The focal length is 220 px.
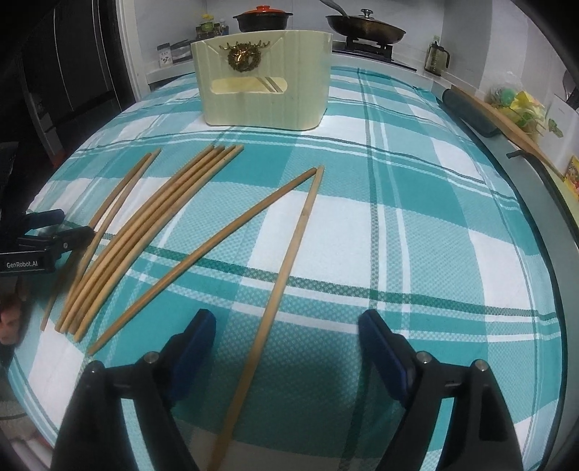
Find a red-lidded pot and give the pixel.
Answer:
[262, 18]

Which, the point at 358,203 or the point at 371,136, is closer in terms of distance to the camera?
the point at 358,203

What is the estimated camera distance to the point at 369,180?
181 millimetres

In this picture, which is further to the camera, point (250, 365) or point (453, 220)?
point (453, 220)

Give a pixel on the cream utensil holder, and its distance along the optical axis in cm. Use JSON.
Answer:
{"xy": [263, 79], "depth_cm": 18.7}

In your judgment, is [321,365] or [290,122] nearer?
[321,365]

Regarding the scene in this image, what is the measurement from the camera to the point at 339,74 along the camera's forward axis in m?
0.450

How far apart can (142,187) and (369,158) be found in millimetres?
232

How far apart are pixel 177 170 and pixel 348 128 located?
204 millimetres

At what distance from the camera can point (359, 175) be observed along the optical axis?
0.185m

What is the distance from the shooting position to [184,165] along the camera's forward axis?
0.654ft

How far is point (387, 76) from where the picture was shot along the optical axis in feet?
1.495

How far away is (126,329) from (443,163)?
0.349 metres

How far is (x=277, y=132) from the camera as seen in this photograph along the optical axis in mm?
231

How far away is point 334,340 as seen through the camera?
0.109m

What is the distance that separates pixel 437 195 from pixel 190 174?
0.768 feet

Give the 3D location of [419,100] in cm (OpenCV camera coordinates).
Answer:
(33.1, -37.1, 37.9)

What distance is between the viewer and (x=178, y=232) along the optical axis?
151 mm

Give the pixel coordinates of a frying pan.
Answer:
[366, 25]

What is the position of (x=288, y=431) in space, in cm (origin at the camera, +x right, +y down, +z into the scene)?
(0.2, 8.8, 8.2)
